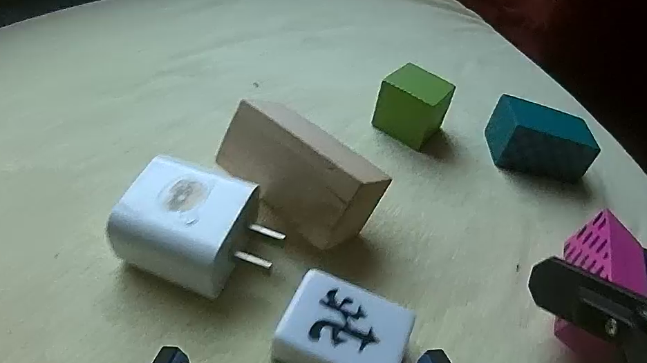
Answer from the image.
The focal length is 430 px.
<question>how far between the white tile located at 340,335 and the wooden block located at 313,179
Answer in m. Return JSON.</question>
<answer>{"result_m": 0.056}</answer>
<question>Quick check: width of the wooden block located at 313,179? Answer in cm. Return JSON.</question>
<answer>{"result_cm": 3.5}</answer>
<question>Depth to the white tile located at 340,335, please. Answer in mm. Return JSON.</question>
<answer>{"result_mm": 125}</answer>
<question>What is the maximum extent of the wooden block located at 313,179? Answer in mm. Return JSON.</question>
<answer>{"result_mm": 64}</answer>
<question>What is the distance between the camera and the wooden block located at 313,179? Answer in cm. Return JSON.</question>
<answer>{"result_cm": 14.9}</answer>
